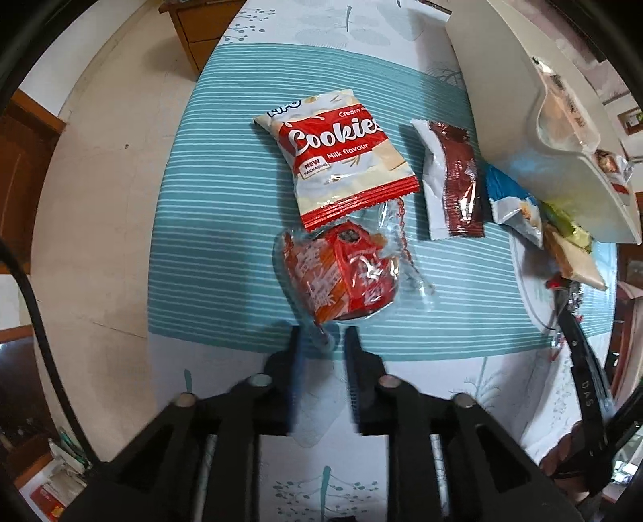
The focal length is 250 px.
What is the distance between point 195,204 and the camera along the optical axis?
0.110m

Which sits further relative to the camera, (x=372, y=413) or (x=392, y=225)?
(x=392, y=225)

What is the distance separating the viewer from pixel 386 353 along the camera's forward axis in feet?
0.380

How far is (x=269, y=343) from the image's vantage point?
11.2 cm

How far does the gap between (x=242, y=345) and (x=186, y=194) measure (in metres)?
0.082

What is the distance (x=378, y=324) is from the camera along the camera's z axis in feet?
0.380

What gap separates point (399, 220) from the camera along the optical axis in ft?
0.346

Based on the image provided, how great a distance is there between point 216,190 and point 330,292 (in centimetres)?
7.7

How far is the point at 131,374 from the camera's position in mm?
649

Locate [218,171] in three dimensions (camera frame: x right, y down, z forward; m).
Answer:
(-0.052, -0.052, 0.112)

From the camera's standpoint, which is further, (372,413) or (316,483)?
(316,483)

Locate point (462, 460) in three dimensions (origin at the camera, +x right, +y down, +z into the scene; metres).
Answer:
(0.032, 0.041, 0.036)

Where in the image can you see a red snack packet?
(342, 273)

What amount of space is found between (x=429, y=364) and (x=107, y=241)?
1.019 meters

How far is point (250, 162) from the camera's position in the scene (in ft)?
0.376

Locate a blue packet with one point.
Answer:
[510, 201]

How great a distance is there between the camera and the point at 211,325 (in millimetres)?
110

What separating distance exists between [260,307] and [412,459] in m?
0.092
